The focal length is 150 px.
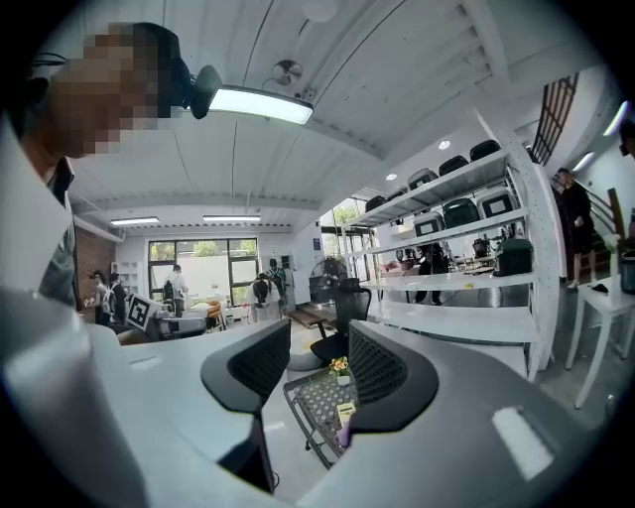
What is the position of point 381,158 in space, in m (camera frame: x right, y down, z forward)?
(0.927, -1.312, 1.903)

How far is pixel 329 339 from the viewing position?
5.250ft

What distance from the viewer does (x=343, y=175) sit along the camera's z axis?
2.531m

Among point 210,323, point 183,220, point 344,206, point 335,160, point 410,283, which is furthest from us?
point 344,206

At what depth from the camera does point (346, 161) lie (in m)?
2.161

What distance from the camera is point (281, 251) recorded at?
4.746 meters

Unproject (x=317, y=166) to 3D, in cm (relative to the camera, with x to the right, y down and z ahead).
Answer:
(-0.6, -130.3, 221.1)

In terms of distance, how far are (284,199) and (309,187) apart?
2.206ft

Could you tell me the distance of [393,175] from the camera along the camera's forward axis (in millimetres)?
6249

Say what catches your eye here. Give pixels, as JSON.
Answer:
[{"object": "calculator", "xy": [346, 410]}, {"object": "cloth", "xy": [342, 436]}]

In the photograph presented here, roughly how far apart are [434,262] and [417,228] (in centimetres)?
146.6

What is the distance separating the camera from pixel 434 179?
3.786 ft

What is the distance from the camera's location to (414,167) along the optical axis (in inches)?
213.14

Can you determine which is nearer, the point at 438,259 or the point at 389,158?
the point at 389,158

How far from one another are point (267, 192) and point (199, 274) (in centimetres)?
330.9

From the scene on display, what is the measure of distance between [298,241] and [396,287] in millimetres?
4094

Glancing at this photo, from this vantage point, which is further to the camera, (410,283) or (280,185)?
(280,185)

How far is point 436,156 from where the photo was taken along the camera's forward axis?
442.6cm
